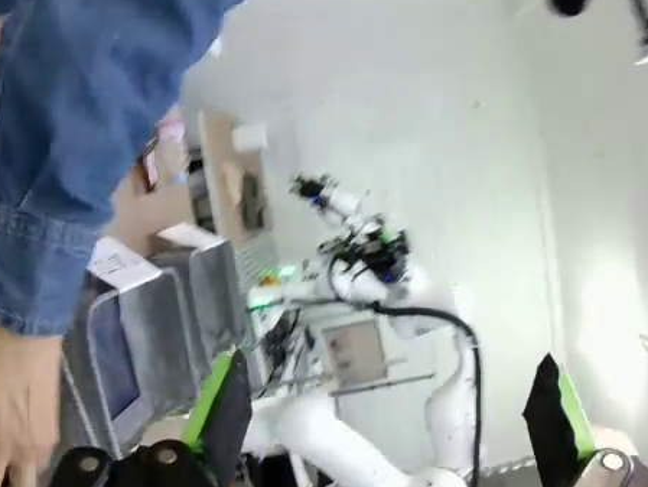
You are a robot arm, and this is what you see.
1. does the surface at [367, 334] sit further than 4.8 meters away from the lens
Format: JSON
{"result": false}
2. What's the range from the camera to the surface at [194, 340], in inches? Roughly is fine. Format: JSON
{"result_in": 34}
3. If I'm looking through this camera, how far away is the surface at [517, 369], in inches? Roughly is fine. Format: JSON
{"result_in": 152}
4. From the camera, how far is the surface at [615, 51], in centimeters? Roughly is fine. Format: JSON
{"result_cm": 232}
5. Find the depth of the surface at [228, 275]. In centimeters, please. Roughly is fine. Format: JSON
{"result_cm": 113}
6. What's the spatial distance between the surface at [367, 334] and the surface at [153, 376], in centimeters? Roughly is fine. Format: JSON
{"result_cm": 234}
